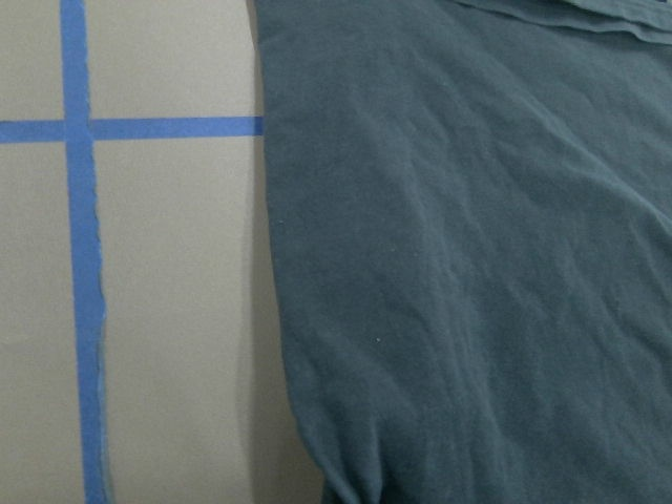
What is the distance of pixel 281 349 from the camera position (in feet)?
0.595

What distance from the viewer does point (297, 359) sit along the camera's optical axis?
0.593ft

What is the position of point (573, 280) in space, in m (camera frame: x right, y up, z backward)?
(0.111, -0.012, -0.229)

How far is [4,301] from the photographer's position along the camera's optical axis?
16.2 cm

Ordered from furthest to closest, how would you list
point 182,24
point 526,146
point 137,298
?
point 526,146
point 182,24
point 137,298

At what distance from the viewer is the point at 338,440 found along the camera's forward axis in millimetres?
173

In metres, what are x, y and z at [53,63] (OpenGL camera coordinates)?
(-0.116, 0.079, -0.199)

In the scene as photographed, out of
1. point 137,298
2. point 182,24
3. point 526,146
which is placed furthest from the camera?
point 526,146

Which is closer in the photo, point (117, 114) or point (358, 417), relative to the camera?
point (358, 417)

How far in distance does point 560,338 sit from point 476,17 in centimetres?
18.6

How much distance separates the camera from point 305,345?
18.3cm

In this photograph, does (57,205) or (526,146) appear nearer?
(57,205)

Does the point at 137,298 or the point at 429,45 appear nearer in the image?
the point at 137,298

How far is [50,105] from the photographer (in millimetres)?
192

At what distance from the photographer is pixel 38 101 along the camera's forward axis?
0.192m

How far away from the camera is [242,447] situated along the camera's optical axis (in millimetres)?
164

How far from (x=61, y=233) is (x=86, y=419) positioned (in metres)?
0.066

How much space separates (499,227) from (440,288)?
47mm

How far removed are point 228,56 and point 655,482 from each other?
0.262 m

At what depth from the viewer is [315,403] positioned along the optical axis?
17.6 cm

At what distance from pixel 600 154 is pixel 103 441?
0.270 metres

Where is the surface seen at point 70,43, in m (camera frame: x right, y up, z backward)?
(-0.112, 0.089, -0.205)

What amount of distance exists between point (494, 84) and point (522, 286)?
0.374ft
